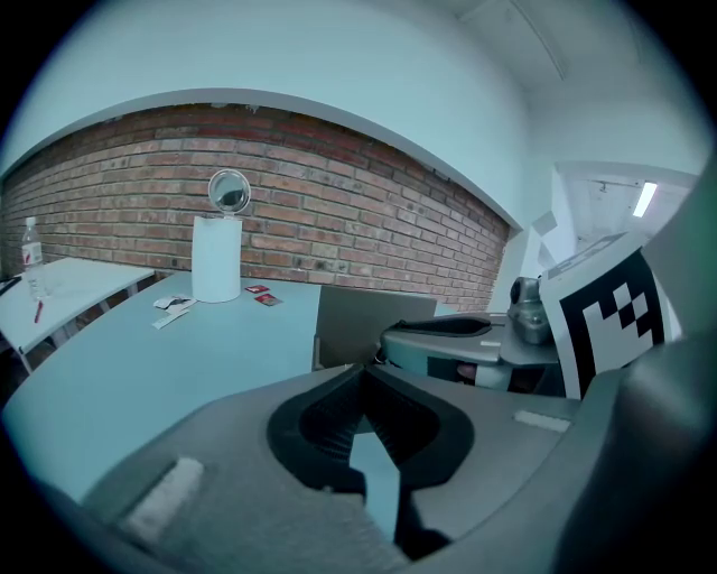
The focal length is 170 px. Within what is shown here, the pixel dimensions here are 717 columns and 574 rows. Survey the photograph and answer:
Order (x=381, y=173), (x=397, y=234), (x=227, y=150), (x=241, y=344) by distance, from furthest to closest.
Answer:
(x=397, y=234), (x=381, y=173), (x=227, y=150), (x=241, y=344)

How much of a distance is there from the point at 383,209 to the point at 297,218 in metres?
0.366

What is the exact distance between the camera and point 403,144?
547 millimetres

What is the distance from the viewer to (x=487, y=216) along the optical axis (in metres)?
0.969

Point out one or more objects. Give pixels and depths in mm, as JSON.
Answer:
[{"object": "pen holder", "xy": [364, 324], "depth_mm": 196}]

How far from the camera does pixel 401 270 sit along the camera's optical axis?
2.711 feet

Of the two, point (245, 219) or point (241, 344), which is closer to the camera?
point (241, 344)

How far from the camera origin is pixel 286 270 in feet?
2.073

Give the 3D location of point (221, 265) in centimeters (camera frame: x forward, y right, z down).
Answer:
(35.3, -34.8, -5.0)

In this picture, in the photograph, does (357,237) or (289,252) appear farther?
(357,237)

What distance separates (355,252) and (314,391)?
0.672 meters

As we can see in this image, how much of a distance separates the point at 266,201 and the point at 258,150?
7.72 inches

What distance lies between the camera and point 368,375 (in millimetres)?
95

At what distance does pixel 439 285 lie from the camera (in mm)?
958

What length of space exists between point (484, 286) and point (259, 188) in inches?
60.85

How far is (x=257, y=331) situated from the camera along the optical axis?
30.8 centimetres

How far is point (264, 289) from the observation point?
0.508m

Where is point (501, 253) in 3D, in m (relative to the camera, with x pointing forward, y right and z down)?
(1.156, 1.173, -0.260)
